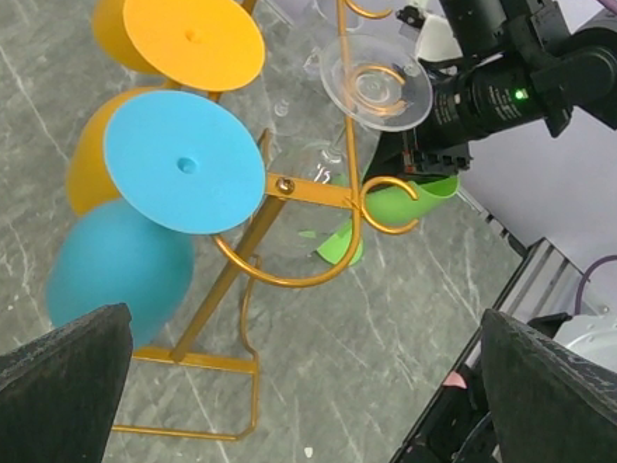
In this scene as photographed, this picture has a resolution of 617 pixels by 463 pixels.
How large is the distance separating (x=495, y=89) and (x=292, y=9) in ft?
1.750

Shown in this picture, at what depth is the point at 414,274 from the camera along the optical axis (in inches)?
29.42

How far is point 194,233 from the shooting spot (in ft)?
0.854

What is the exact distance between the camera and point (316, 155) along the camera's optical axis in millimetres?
419

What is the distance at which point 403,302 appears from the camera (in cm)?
71.8

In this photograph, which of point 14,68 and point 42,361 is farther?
point 14,68

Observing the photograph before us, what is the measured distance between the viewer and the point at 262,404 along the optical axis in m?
0.590

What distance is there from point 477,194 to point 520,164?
9.1 cm

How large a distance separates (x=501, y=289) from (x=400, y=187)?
1.013 feet

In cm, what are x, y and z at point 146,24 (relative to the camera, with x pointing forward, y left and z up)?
(30.7, 8.1, 10.3)

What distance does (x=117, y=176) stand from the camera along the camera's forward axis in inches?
10.13

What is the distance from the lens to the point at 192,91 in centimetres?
31.9

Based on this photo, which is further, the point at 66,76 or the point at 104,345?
the point at 66,76

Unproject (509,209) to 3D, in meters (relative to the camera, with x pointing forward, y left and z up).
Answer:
(0.883, -0.297, 0.032)

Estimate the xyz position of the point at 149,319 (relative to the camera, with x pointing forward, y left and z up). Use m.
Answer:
(0.354, 0.092, -0.051)

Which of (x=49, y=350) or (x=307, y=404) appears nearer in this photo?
(x=49, y=350)

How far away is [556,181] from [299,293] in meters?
0.401

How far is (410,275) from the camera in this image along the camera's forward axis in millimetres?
743

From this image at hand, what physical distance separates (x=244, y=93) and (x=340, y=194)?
19.57 inches

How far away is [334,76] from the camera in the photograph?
345 millimetres

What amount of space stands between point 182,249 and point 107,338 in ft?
0.690

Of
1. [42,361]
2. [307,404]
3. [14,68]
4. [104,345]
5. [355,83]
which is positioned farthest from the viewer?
[14,68]

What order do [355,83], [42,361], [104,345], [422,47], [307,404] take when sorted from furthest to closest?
[307,404]
[422,47]
[355,83]
[104,345]
[42,361]
